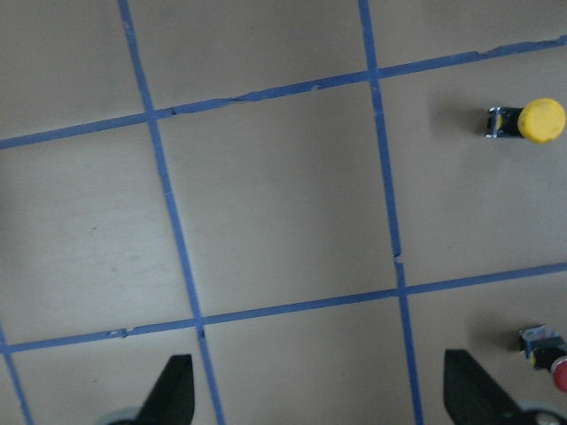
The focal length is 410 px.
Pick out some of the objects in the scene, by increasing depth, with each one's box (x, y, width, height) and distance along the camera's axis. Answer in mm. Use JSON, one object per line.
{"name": "yellow-topped black object", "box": [485, 98, 81, 46], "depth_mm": 350}
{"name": "red-topped black object", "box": [519, 325, 48, 67], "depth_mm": 444}

